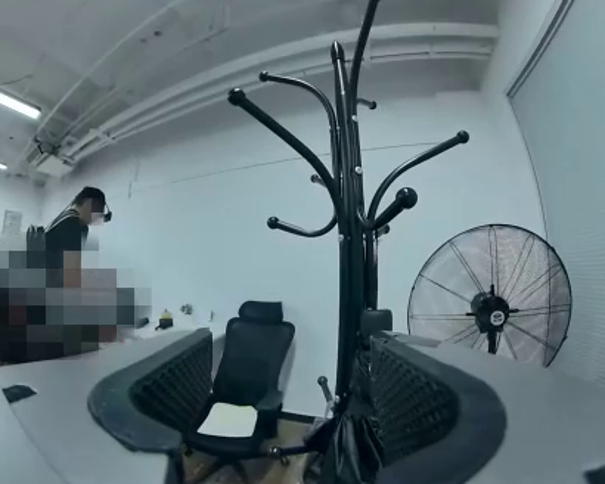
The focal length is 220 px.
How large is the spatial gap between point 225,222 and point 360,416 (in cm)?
175.3

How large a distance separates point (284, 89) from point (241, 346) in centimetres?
219.7

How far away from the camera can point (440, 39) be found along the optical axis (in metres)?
1.019

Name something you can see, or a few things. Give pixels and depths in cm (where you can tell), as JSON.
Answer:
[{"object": "umbrella", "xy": [354, 455]}, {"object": "coat stand", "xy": [351, 213], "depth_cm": 30.8}]

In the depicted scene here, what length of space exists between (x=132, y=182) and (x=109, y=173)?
0.707m

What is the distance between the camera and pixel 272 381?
1239 mm

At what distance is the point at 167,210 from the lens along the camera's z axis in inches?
78.37

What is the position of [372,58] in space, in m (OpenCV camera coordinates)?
(0.519, -1.281, 1.237)

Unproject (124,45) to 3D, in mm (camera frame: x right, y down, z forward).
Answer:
(-1993, -2193, 1479)

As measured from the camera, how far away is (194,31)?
60.85 inches

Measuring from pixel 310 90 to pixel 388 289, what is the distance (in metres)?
1.336

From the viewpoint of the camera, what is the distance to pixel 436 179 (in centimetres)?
140.7

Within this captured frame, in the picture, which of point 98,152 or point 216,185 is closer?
point 216,185

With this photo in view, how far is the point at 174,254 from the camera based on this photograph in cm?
190.2

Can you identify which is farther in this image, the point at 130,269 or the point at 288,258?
the point at 130,269

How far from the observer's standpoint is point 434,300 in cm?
93.9

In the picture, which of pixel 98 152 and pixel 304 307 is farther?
pixel 98 152

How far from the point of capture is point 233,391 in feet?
4.077
